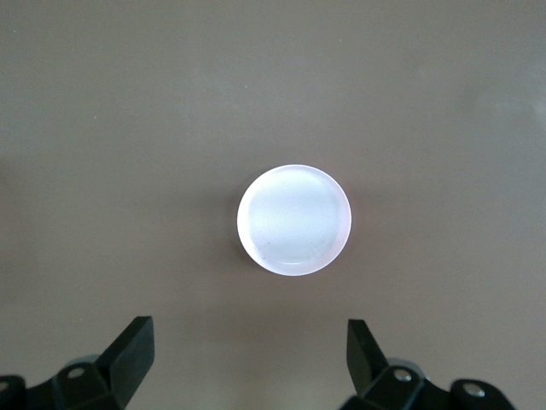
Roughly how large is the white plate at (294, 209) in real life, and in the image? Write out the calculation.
Real size ≈ 18.4 cm
Edge pixels: (237, 220), (351, 220)
Apparent size = 351 − 237 = 114 px
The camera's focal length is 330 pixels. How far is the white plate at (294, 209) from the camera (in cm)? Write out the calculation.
Depth = focal length × real size / apparent size = 330 × 18.4 / 114 = 53.3 cm
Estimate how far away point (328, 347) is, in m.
0.598
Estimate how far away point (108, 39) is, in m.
0.495
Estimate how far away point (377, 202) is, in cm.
55.2
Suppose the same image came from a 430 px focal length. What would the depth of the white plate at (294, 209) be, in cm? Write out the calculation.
Depth = focal length × real size / apparent size = 430 × 18.4 / 114 = 69.4 cm
